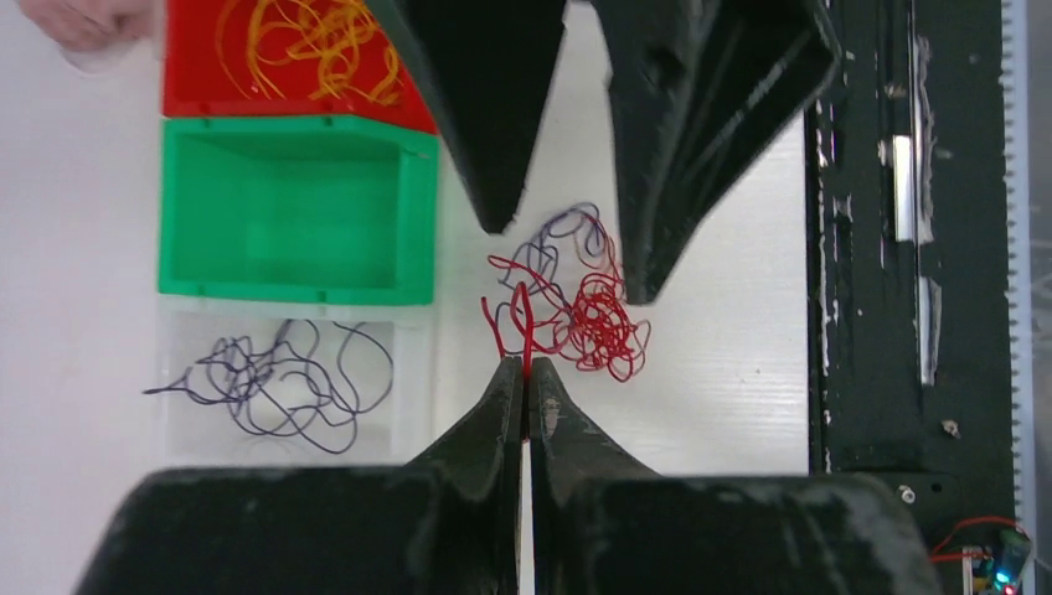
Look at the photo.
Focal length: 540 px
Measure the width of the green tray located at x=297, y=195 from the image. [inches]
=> 4.7 inches
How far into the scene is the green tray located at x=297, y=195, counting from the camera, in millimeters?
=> 429 millimeters
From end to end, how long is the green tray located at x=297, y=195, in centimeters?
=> 18.5 centimeters
